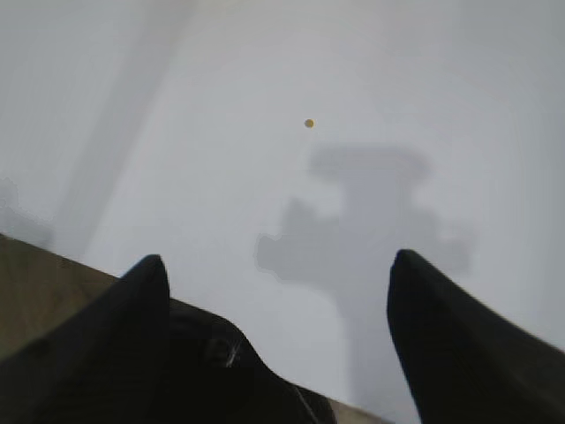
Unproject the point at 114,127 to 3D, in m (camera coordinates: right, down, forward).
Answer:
(-0.147, -0.059, 0.375)

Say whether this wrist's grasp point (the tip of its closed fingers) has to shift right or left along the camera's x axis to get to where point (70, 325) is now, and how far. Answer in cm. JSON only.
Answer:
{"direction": "left", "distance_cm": 4.0}

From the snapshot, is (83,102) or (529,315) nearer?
(529,315)

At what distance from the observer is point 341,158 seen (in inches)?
13.21

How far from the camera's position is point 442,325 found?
88 mm

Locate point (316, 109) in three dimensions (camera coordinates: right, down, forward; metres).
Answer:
(0.026, -0.070, 0.348)

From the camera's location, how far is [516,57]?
13.06 inches

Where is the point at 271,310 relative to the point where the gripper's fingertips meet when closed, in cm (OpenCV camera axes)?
(-0.8, 5.8, 19.6)

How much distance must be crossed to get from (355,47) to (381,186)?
119mm

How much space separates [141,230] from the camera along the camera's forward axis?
35.0cm

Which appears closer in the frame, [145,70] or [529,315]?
[529,315]

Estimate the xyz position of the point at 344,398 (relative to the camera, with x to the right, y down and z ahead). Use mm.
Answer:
(41, 138, 296)

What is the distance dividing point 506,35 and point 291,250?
0.766 ft

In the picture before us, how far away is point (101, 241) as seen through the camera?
1.161 ft

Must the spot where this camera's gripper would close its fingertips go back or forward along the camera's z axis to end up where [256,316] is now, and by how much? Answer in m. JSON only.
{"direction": "forward", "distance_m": 0.197}

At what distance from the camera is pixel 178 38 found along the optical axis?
1.261 ft

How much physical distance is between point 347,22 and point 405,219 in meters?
0.170

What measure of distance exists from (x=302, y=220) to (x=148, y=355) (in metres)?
0.230

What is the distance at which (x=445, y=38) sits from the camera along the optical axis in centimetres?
34.4

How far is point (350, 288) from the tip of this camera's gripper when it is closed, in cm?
20.1

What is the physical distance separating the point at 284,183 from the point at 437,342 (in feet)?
0.829

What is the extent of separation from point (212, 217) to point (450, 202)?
0.180 m

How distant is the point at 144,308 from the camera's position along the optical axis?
0.100 metres

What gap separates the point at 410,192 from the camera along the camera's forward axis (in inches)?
12.65
